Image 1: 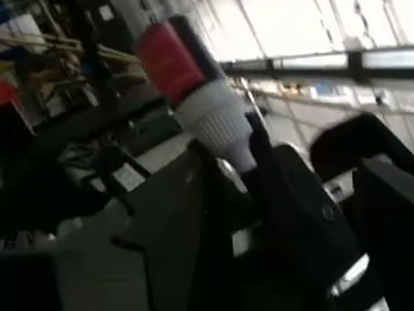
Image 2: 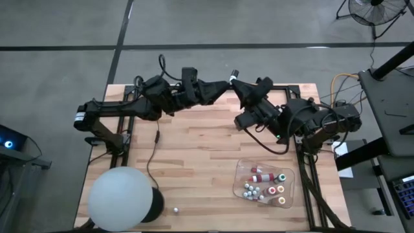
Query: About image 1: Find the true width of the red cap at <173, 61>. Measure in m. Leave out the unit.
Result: 0.014
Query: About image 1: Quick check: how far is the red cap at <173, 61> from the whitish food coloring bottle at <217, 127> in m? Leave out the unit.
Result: 0.022
